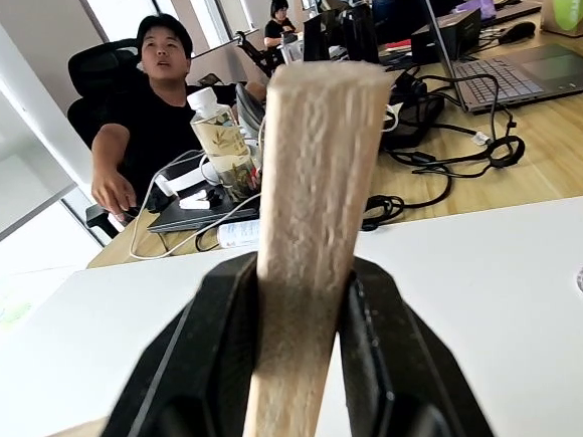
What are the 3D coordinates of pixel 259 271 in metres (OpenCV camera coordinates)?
(-0.008, 0.014, 0.077)

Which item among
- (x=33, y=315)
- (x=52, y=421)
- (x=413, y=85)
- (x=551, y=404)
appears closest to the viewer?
(x=551, y=404)

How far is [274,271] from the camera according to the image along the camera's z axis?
0.246ft

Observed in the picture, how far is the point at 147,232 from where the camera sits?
59.1 cm

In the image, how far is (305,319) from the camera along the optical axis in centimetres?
7.8

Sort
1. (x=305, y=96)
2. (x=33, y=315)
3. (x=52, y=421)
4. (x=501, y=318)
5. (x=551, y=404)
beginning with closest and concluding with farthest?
(x=305, y=96) → (x=551, y=404) → (x=501, y=318) → (x=52, y=421) → (x=33, y=315)

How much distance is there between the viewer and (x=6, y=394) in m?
0.345

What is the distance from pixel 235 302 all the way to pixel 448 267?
11.05 inches

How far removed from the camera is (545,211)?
1.023ft

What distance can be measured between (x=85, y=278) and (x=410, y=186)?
1.758ft

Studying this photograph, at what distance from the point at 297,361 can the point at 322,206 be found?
0.044 meters

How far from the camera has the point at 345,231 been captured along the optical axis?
7.2cm

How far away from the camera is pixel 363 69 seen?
6.7 cm

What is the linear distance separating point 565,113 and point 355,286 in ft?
1.986

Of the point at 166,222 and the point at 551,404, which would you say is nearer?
the point at 551,404

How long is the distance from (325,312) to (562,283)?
0.896 ft

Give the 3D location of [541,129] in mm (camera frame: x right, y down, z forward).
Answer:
(377, -135, 463)

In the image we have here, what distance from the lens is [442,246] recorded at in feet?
1.040

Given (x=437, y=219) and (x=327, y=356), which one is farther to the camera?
(x=437, y=219)

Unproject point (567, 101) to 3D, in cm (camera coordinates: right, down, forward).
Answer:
(45.6, -19.2, 50.5)

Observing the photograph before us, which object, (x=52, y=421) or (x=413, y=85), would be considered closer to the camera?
(x=52, y=421)

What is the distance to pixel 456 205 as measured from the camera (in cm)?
37.7

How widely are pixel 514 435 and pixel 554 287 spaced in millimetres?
130
